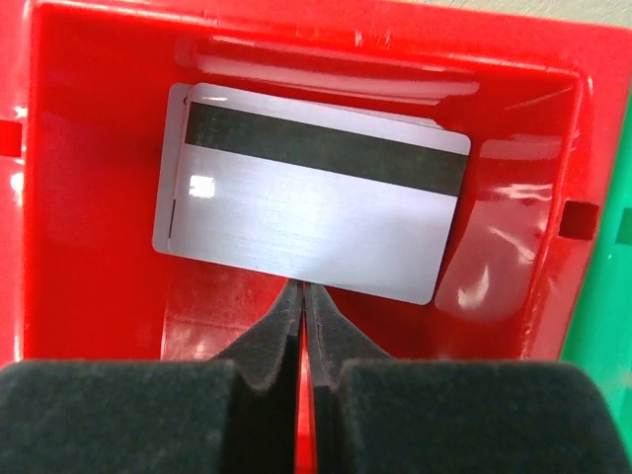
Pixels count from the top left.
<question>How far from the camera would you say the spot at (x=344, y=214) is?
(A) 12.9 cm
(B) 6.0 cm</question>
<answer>A</answer>
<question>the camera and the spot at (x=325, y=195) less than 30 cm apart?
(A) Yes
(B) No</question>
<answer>A</answer>
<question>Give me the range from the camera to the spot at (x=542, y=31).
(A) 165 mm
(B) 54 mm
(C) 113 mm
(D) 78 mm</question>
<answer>D</answer>
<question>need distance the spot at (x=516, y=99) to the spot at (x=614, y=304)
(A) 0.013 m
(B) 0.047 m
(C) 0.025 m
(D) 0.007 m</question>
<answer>B</answer>
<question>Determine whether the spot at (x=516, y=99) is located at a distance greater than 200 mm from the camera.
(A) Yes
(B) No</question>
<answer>B</answer>
